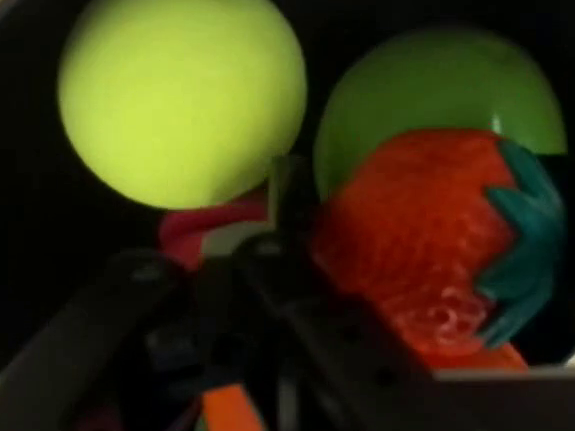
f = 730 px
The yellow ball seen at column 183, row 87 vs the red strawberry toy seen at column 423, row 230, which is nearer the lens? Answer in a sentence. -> The red strawberry toy is the nearer one.
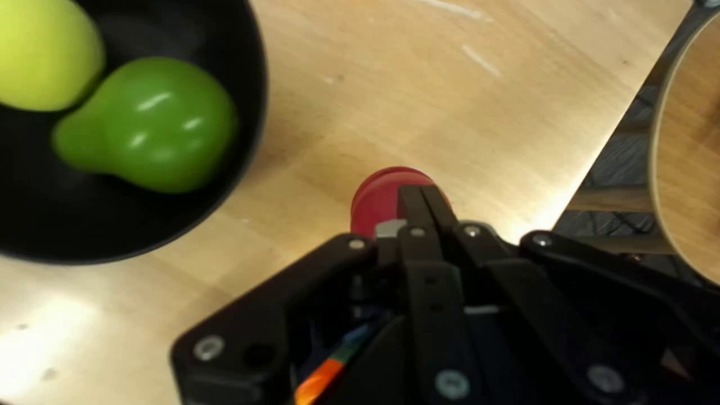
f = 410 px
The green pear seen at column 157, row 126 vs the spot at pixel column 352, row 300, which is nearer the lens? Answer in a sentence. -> The spot at pixel column 352, row 300 is the nearer one.
